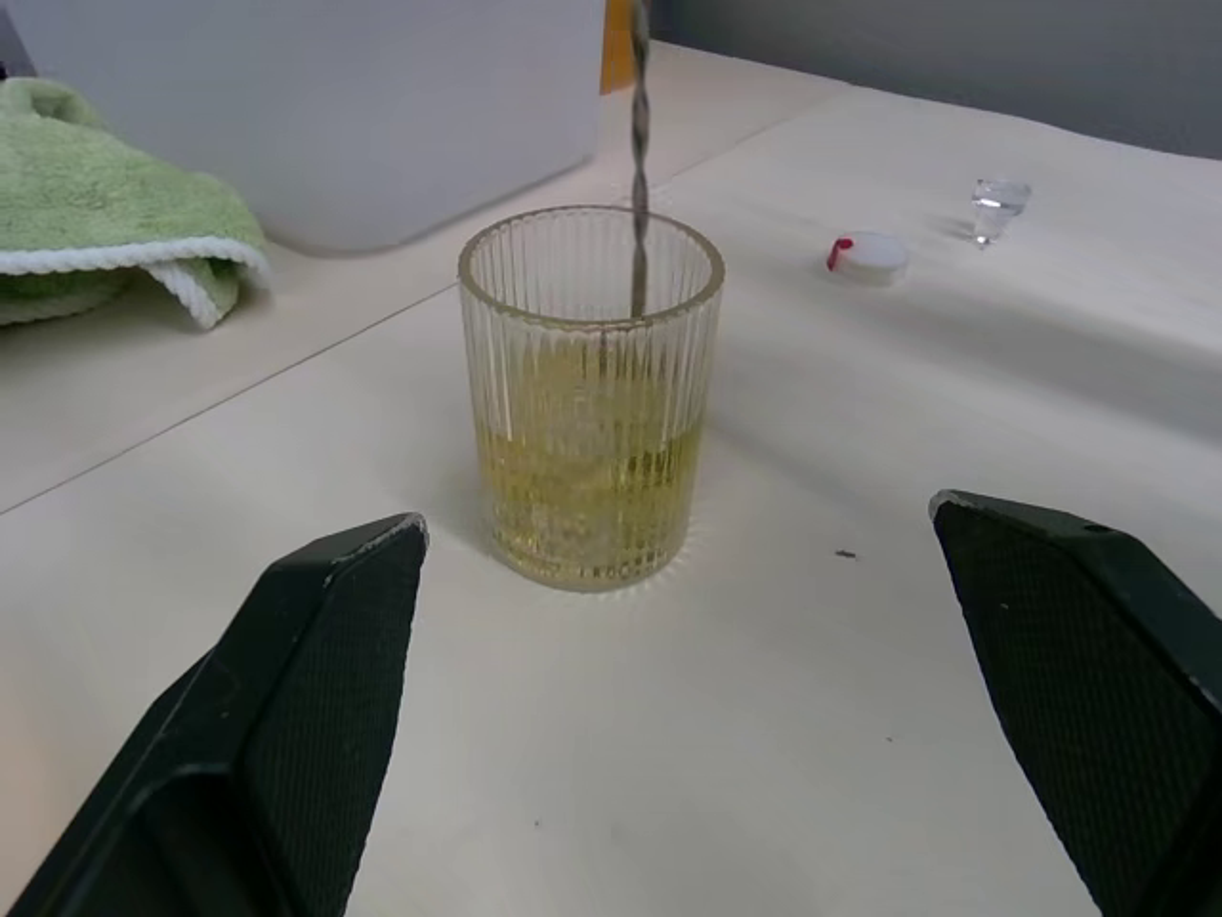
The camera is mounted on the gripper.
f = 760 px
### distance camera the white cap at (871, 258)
0.382 m.

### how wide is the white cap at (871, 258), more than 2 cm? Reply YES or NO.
YES.

